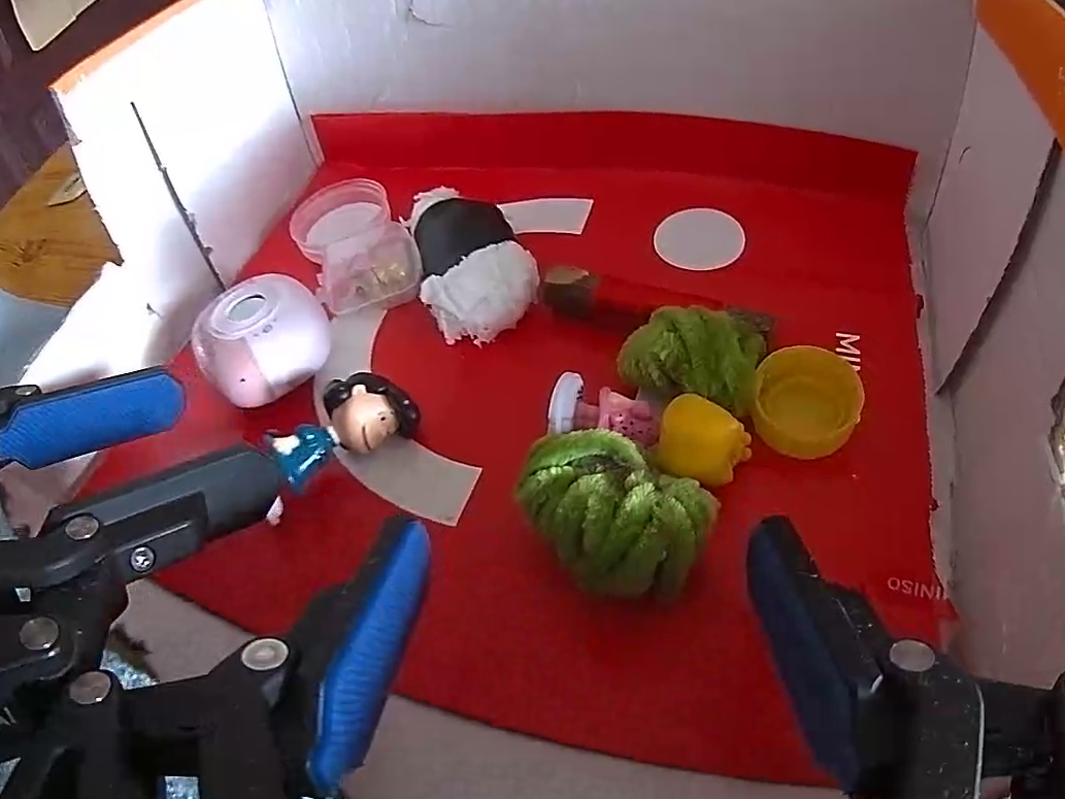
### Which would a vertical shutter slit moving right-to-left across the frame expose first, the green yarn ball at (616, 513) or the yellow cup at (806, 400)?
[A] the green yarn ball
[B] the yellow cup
B

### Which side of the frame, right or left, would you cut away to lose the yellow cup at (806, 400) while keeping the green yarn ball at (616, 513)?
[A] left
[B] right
B

